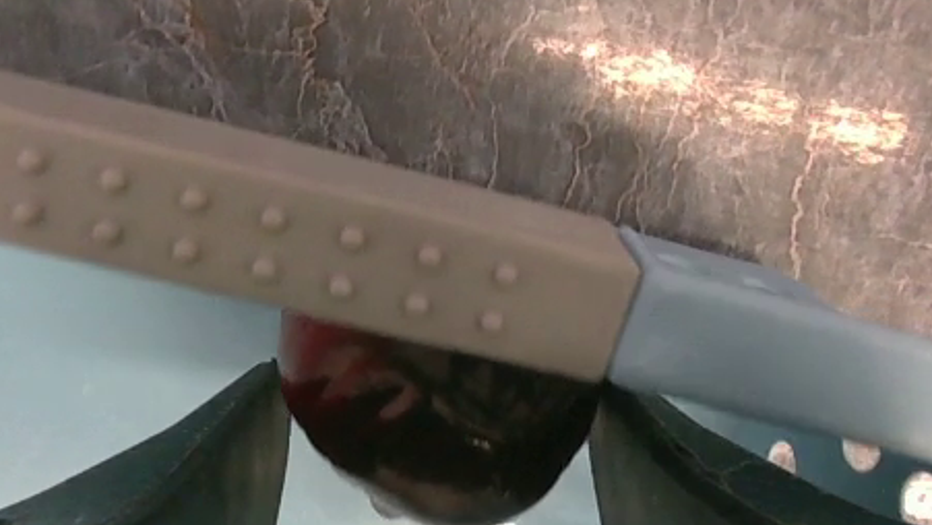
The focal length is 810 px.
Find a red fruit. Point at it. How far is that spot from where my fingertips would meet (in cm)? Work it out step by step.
Where the fingertips would meet: at (436, 373), depth ≈ 14.9 cm
Red fruit: at (457, 439), depth ≈ 10.9 cm
Forward = object depth − fingertip depth = 10.9 − 14.9 = -4.0 cm
Right of the fingertips ≈ 0.3 cm
Down from the fingertips ≈ 0.4 cm
Total distance = √(forward² + right² + down²) = √((-4.0)² + 0.3² + 0.4²) = 4.0 cm
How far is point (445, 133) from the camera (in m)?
0.144
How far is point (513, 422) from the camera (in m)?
0.110
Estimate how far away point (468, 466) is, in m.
0.111
